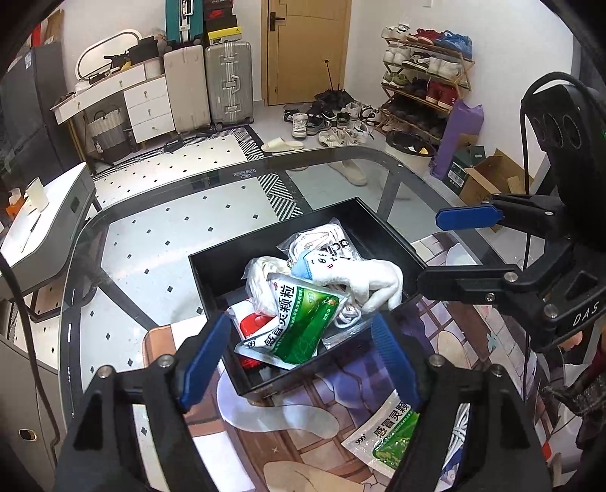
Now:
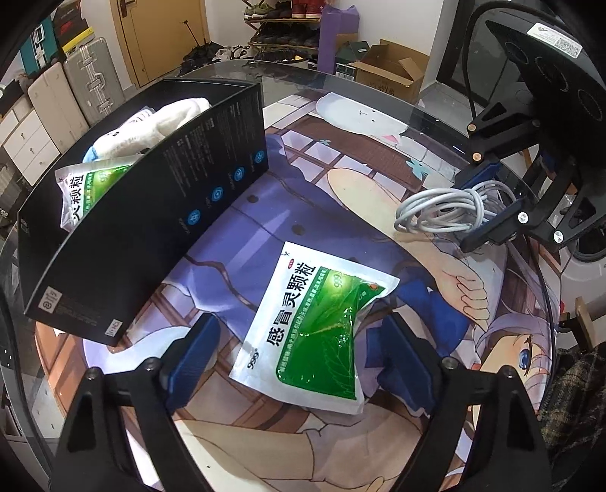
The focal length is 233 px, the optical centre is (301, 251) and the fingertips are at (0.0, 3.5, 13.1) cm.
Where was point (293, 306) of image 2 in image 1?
[395, 420]
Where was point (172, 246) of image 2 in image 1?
[329, 358]
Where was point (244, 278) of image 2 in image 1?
[370, 393]
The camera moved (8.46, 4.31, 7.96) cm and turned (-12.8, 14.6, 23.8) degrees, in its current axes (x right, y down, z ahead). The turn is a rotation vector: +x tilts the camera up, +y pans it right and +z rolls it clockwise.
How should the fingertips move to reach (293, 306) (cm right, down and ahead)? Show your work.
In image 1: (395, 420)
Lens distortion: too large to triangulate
Depth ≈ 11.3 cm
Right of the camera = (x - centre x) × depth / focal length = (293 - 301) × 11.3 / 233 = -0.4 cm
Down from the camera = (y - centre y) × depth / focal length = (306 - 251) × 11.3 / 233 = 2.7 cm
From the fingertips = (right, down, depth) - fingertips = (-0.4, 2.7, 11.3) - (0.0, 3.5, 13.1) = (-0.4, -0.8, -1.8) cm
If I closed now, would that point be between the fingertips? maybe
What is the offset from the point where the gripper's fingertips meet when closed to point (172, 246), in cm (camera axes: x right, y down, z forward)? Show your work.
In image 1: (329, 358)
Lens distortion: too large to triangulate
Depth ≈ 12.3 cm
Right of the camera ≈ -7.7 cm
Down from the camera ≈ -0.3 cm
From the fingertips = (right, down, depth) - fingertips = (-7.7, -0.3, 12.3) - (0.0, 3.5, 13.1) = (-7.7, -3.8, -0.8) cm
If I closed now, would that point be between the fingertips? no
